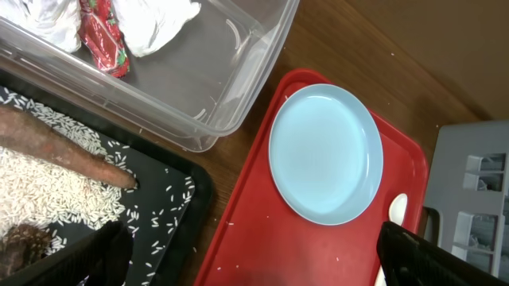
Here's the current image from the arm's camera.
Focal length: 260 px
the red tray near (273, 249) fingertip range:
0.235 metres
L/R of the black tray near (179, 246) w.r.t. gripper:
left
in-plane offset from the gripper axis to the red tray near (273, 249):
0.022 metres to the right and 0.178 metres down
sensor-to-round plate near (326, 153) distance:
0.354 metres
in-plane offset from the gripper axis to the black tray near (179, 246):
0.077 metres to the left and 0.139 metres down
